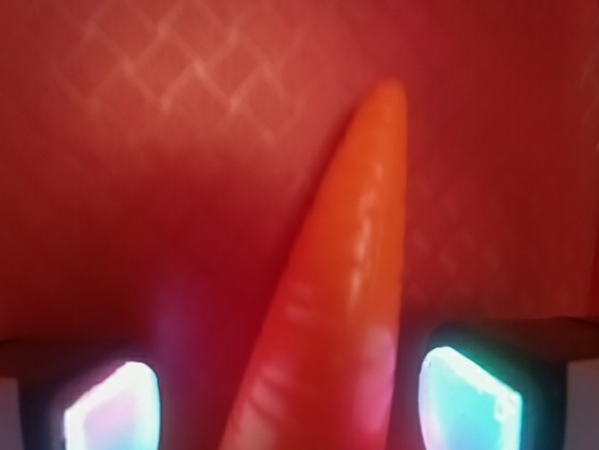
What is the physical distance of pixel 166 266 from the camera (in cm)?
6.9

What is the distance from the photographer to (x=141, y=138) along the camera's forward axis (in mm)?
66

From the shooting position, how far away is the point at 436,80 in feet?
0.250

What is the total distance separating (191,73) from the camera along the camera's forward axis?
6.7 centimetres

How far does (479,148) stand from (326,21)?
0.144 feet

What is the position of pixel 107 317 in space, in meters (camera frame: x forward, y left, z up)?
(0.067, 0.038, -0.019)

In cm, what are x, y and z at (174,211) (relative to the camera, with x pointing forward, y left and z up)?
(6.8, 2.5, 0.3)

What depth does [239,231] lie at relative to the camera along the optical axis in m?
0.071

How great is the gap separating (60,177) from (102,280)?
2.2 centimetres

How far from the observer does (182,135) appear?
0.068 m

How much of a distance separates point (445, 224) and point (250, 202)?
43 millimetres

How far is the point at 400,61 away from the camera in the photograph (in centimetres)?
7.5

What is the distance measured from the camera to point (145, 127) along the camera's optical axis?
6.6 cm

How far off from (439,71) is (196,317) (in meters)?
0.074

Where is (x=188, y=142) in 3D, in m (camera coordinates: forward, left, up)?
(0.068, 0.022, 0.016)

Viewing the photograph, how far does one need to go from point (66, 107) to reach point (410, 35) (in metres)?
0.072

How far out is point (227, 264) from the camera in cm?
7.1
